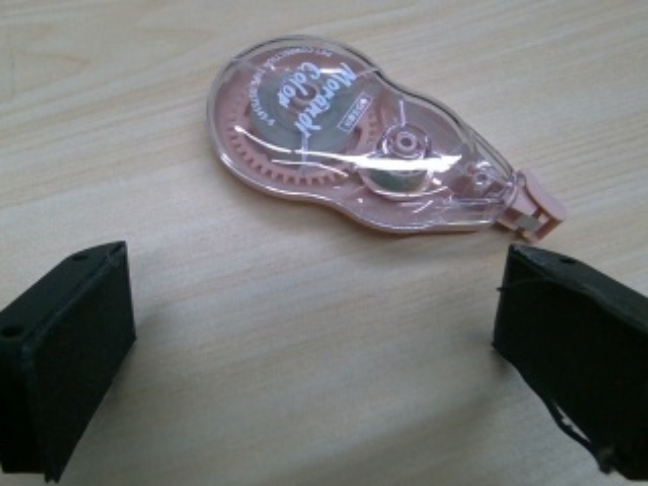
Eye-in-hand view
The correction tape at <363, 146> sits 11.2 cm from the camera.
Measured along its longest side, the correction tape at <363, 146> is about 9.3 cm.
